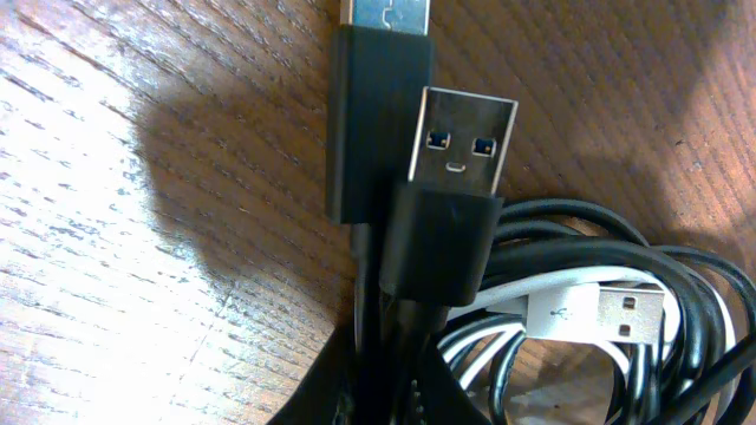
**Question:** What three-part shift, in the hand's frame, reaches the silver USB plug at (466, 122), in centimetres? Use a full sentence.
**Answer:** Seen from the gripper's frame, the fingertips reach the silver USB plug at (466, 122) by moving 1 cm right, 6 cm up and 2 cm back.

